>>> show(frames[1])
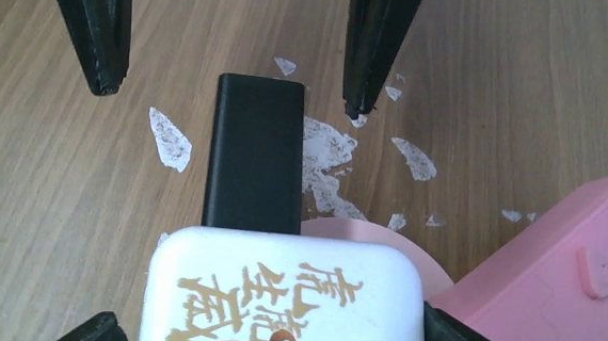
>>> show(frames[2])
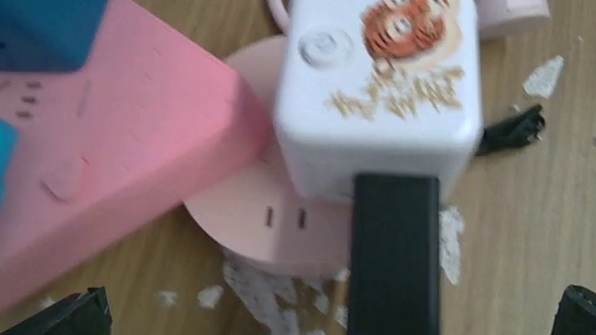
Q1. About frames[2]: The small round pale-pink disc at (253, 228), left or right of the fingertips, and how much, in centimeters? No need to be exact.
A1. Roughly 3 cm left.

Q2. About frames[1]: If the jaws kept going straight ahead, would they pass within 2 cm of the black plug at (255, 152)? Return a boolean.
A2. false

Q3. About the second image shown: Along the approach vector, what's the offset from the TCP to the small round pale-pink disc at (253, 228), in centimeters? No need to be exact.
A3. 8 cm or so.

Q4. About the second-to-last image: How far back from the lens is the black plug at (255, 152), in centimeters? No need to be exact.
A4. It's 11 cm away.

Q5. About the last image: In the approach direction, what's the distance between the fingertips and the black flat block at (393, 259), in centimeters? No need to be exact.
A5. 4 cm along the approach axis.

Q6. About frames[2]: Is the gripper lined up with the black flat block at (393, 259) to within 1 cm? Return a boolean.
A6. false

